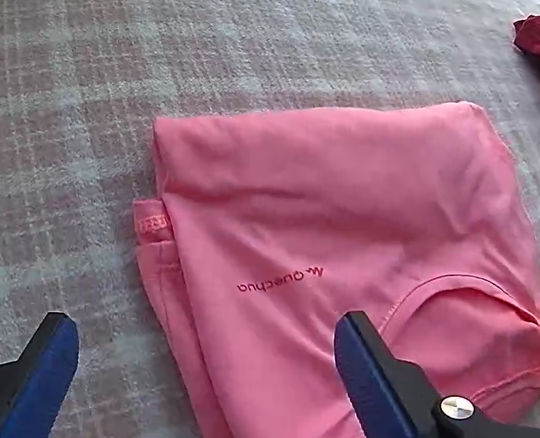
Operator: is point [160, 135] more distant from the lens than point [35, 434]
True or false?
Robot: True
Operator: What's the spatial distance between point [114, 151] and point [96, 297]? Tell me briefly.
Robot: My estimate is 6.7 centimetres.
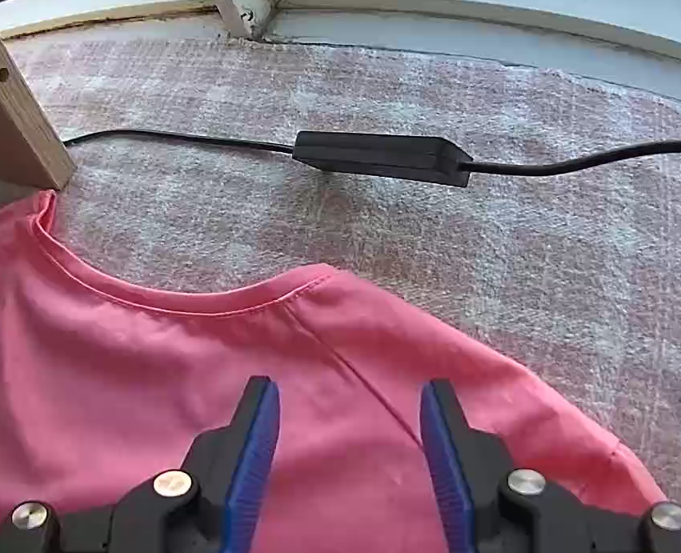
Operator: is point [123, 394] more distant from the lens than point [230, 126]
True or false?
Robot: False
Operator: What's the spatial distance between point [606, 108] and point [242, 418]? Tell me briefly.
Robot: My estimate is 19.5 centimetres.
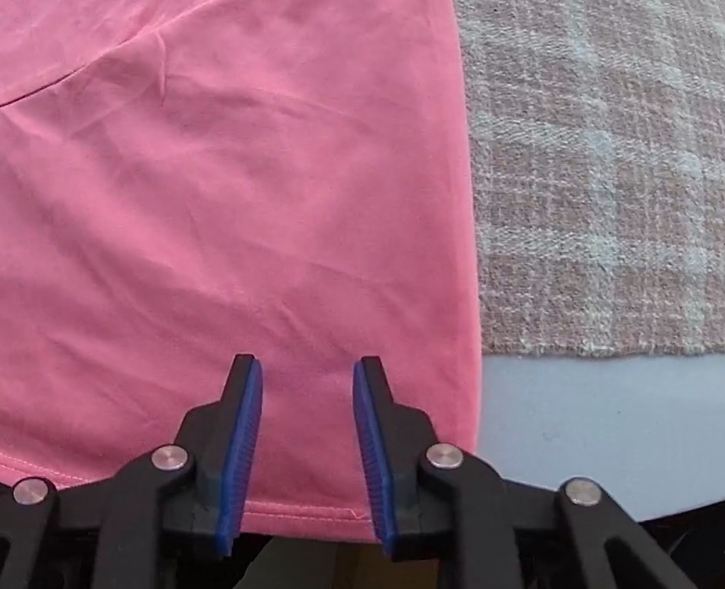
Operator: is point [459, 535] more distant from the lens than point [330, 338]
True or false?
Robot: False
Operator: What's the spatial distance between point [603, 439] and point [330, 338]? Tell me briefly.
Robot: My estimate is 11.8 centimetres.
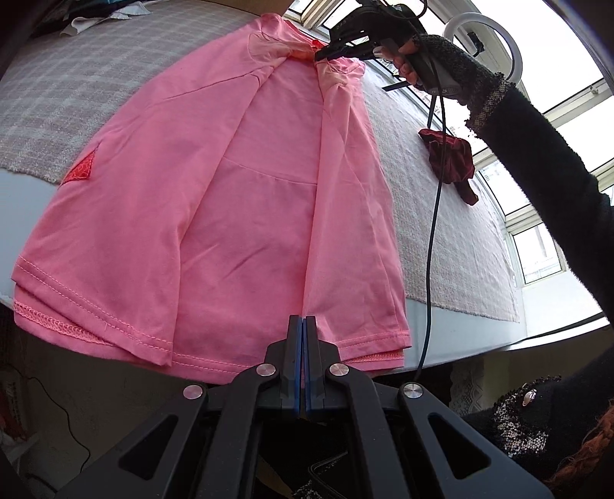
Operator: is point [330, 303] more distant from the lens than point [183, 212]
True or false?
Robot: True
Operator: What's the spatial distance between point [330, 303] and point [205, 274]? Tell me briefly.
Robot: My estimate is 7.8 centimetres.
